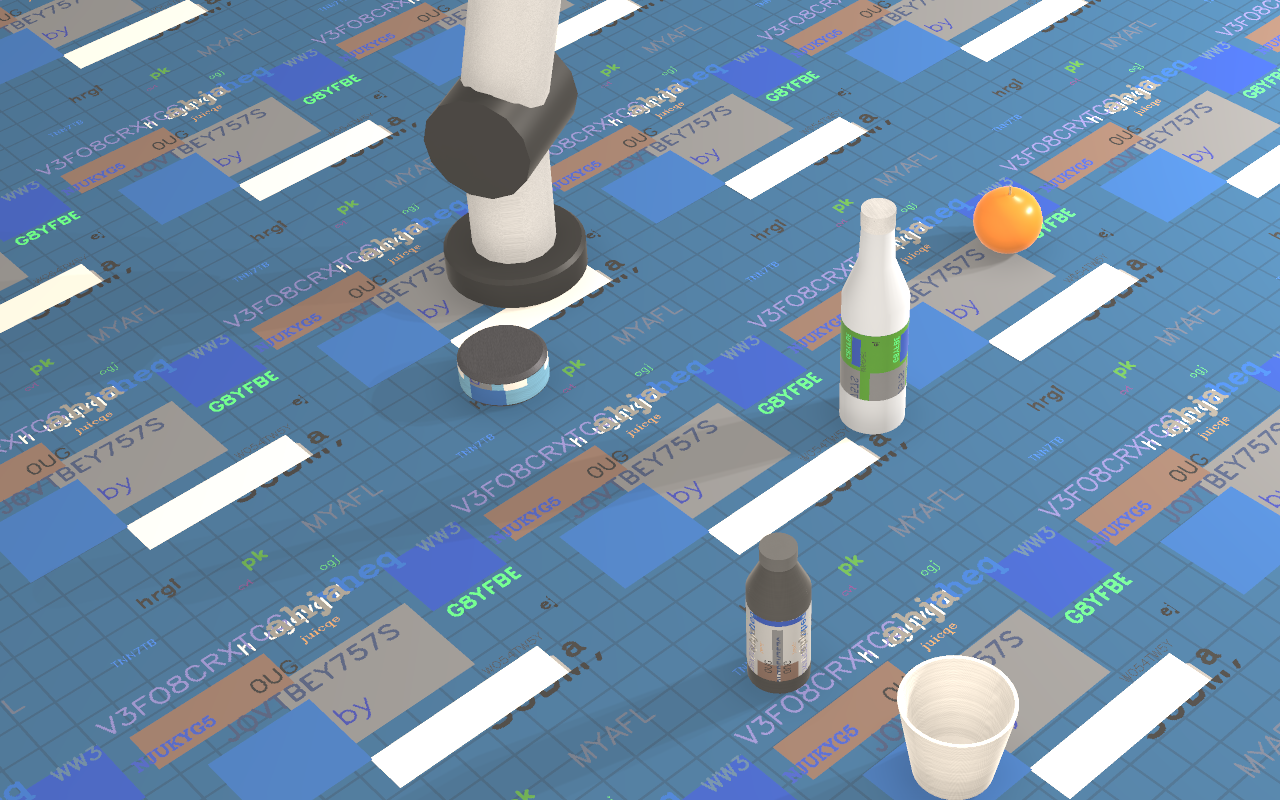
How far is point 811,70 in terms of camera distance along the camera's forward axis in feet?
8.01

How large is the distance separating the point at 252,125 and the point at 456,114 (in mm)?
468

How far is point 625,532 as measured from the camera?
6.257 feet

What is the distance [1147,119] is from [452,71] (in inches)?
30.21

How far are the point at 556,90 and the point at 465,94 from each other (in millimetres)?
97

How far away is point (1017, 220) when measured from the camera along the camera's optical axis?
2134 millimetres

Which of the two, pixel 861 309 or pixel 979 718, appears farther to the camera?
pixel 861 309

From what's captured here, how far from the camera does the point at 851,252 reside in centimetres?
219.1

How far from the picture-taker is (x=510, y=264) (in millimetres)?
2144

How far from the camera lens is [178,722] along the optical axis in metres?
1.77

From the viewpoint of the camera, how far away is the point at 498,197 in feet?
6.79

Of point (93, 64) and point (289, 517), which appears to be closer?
point (289, 517)

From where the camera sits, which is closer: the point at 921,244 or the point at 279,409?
the point at 279,409

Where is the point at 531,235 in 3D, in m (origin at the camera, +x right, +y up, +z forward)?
(-0.105, 0.160, 2.130)

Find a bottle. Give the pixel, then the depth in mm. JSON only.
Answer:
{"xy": [778, 617], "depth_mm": 1702}

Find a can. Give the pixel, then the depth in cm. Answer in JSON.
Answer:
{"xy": [503, 365], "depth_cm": 202.9}

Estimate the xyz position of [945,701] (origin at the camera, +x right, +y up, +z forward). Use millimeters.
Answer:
(236, -233, 1698)

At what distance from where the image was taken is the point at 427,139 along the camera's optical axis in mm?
2054

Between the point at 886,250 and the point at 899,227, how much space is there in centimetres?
35.5
